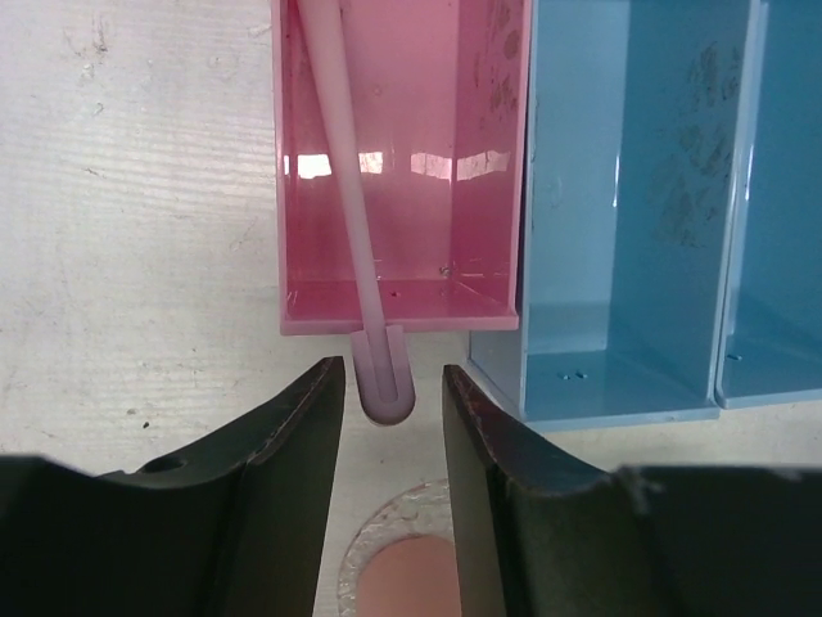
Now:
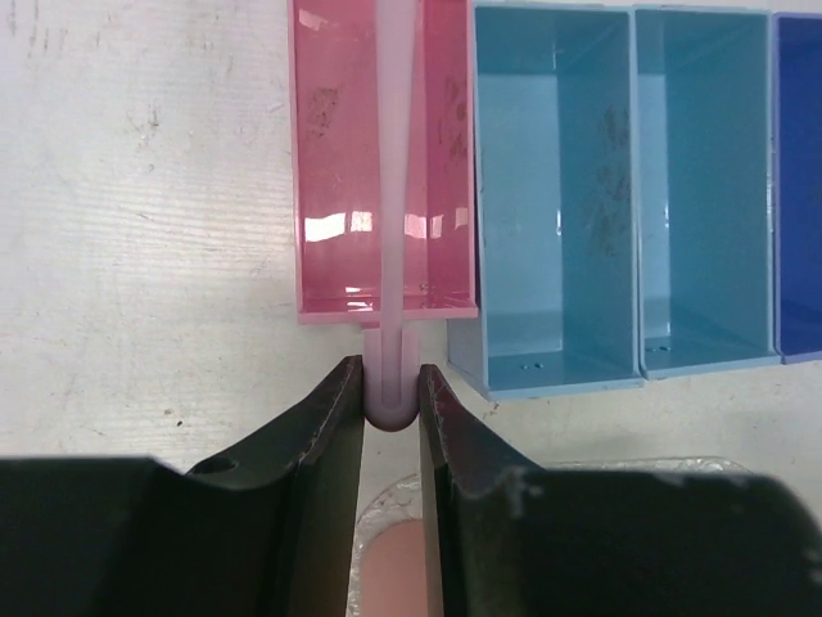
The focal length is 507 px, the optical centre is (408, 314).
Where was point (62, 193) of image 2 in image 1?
out of view
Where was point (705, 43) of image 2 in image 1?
out of view
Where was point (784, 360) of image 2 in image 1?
out of view
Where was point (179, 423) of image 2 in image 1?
[145, 425]
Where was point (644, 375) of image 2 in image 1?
[720, 404]
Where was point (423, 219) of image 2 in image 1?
[447, 184]
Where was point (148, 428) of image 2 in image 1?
[108, 430]
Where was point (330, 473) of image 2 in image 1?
on the gripper
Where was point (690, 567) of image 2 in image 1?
on the gripper
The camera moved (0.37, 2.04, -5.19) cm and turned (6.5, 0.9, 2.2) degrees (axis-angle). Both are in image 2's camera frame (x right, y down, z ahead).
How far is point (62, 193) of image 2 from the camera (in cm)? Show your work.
Same point in image 1: out of view, so can't triangulate
Depth by eye ≈ 24.2 cm
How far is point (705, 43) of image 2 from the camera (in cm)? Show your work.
Same point in image 1: out of view, so can't triangulate
Depth by eye ≈ 25.8 cm
